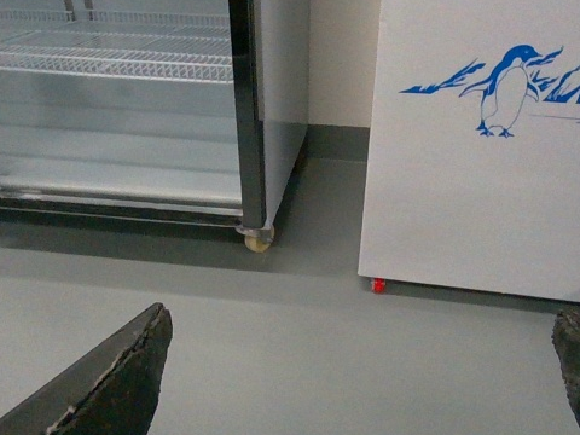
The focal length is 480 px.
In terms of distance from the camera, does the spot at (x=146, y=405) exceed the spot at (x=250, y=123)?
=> no
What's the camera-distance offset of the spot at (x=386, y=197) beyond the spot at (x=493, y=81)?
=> 4.9 in
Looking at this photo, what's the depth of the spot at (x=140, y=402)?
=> 3.5 in
